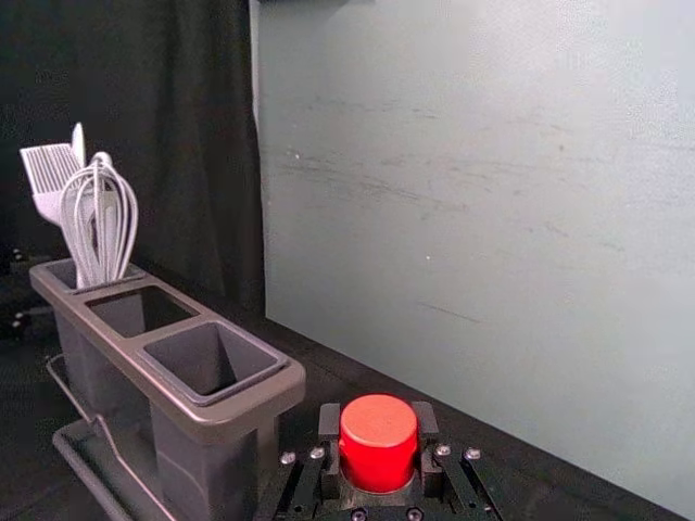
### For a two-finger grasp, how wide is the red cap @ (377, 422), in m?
0.025 m.

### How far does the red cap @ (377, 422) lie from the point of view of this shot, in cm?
14.0 cm.

